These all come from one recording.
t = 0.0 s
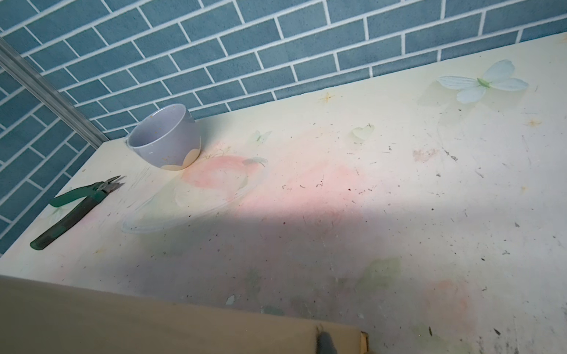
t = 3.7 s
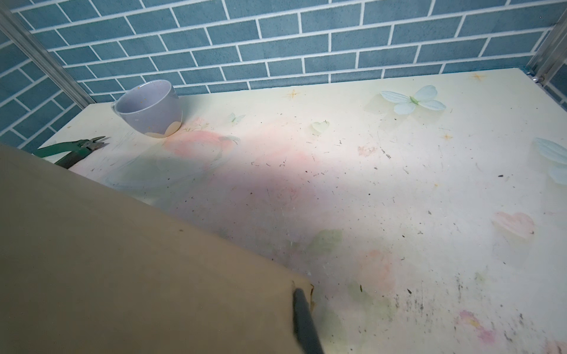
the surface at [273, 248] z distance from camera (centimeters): 26.2
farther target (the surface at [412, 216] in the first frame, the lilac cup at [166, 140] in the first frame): lilac cup at [166, 140] in the first frame
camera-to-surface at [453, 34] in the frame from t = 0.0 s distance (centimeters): 43.6
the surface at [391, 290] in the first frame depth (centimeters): 22.0
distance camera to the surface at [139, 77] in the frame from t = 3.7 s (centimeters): 58.1
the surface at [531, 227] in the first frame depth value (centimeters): 20.8
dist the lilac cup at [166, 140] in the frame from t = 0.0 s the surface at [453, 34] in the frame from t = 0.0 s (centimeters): 53.0
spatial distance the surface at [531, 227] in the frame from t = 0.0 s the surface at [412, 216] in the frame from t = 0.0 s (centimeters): 10.5
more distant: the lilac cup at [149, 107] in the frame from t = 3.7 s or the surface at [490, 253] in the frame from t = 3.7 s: lilac cup at [149, 107] in the frame from t = 3.7 s
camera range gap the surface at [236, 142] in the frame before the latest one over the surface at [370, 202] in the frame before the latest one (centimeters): 21.2
